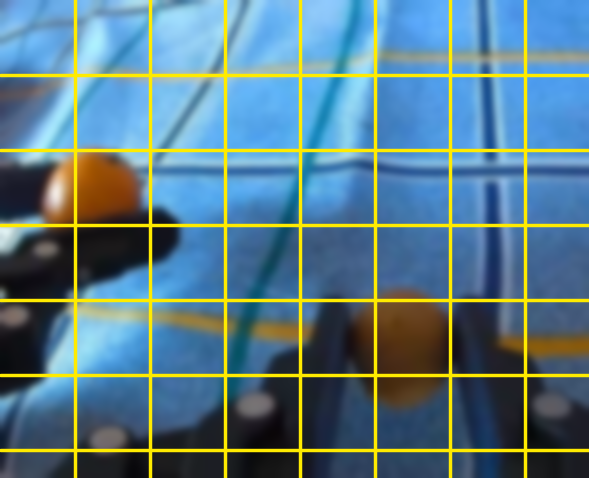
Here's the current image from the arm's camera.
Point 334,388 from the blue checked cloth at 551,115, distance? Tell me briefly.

Around 16.5 cm.

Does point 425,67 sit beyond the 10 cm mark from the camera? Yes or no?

Yes.

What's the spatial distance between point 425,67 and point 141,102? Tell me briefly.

My estimate is 16.3 cm.

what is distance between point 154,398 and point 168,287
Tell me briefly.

Estimated: 4.4 cm.

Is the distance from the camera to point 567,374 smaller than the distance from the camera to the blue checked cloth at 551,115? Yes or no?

Yes.

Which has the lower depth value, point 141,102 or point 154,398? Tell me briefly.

Point 154,398 is closer to the camera.

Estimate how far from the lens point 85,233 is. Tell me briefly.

13.5 cm or so.

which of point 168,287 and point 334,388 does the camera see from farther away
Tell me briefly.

Point 168,287 is more distant.

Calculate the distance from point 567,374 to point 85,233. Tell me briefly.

It comes to 14.6 cm.

